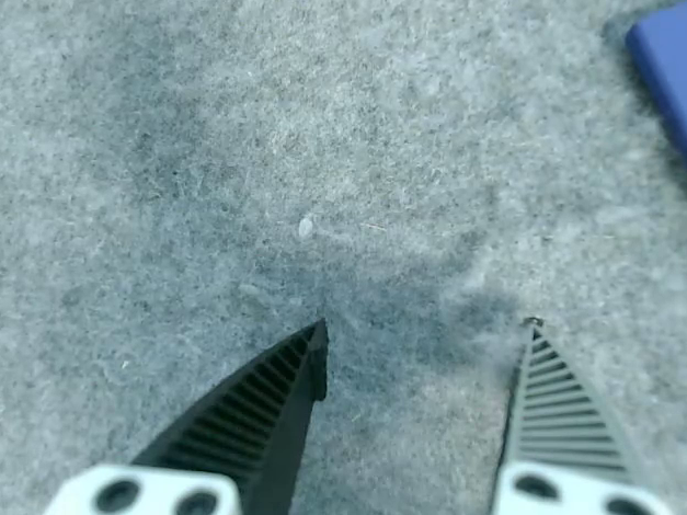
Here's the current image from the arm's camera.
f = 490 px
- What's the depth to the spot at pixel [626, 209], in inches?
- About 5.1 inches.
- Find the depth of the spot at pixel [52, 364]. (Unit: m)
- I'd estimate 0.160 metres.
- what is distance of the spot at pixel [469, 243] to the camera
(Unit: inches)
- Looks like 5.4 inches.
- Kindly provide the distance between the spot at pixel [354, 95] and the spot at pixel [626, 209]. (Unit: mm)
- About 82 millimetres apart.
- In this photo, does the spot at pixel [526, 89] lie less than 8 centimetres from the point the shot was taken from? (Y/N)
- N
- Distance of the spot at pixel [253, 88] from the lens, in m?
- I'd say 0.158 metres.
